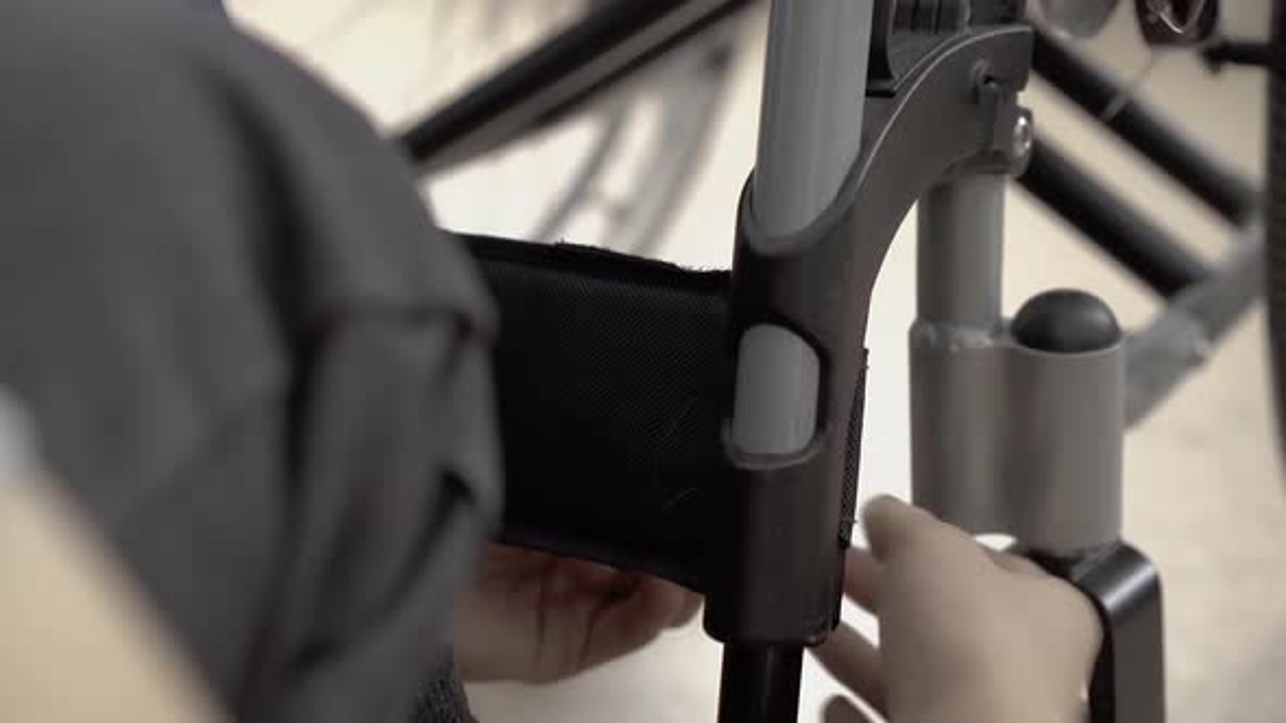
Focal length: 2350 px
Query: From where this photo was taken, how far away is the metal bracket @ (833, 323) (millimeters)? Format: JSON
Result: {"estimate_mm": 581}
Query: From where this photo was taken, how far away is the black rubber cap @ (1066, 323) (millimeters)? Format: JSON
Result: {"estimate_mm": 697}
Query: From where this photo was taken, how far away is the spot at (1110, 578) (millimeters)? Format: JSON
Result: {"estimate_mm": 694}
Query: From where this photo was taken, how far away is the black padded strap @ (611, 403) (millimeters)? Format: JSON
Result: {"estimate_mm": 631}
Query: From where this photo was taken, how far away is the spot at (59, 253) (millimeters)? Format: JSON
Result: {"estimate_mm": 384}
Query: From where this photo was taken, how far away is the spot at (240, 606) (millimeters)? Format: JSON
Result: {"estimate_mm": 403}
